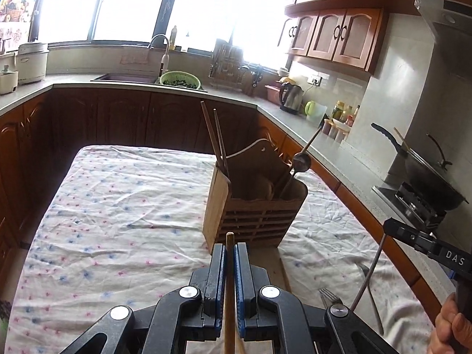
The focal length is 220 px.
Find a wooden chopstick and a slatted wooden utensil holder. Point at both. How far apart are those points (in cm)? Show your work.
Wooden chopstick: pixel (229, 324), depth ~ 11.0 cm
Slatted wooden utensil holder: pixel (241, 207), depth ~ 32.2 cm
Difference in the image plane ~ 5.6 cm
Depth difference = 32.2 - 11.0 = 21.2 cm
Straight-line distance = sqrt(difference in the image plane**2 + depth difference**2) = sqrt(5.6**2 + 21.2**2) = 21.9 cm
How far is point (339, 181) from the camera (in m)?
0.766
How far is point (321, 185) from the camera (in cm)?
72.2
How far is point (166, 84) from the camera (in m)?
1.426
